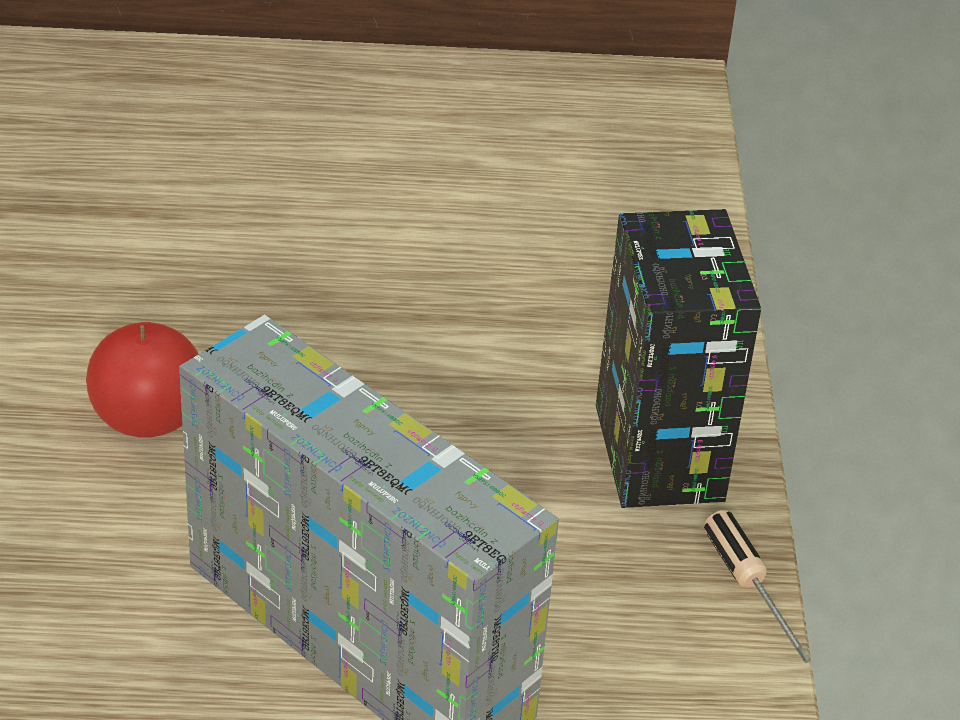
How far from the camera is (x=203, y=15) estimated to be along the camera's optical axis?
5.612ft

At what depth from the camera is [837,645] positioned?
2.305 metres

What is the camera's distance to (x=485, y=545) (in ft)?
3.445

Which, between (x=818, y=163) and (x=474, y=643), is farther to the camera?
(x=818, y=163)

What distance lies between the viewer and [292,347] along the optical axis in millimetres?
1153

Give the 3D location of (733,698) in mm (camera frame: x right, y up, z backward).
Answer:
(143, -191, -1192)

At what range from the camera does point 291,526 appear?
113.5 cm

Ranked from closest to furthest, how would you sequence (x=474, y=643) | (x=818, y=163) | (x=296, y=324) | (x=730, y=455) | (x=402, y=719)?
(x=474, y=643)
(x=402, y=719)
(x=730, y=455)
(x=296, y=324)
(x=818, y=163)

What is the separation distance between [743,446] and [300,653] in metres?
0.327

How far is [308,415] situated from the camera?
1113 mm

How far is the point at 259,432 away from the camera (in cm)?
111.1

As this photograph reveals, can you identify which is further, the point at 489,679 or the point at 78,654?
the point at 78,654

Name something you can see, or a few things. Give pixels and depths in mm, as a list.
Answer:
- box [675, 356]: 1219 mm

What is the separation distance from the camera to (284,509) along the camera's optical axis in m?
1.131

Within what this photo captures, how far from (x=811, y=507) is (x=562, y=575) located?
1.253 metres

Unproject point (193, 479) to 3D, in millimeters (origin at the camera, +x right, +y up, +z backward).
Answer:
(-161, -67, -1188)

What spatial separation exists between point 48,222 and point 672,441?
0.490m

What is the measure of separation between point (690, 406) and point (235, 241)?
0.387m
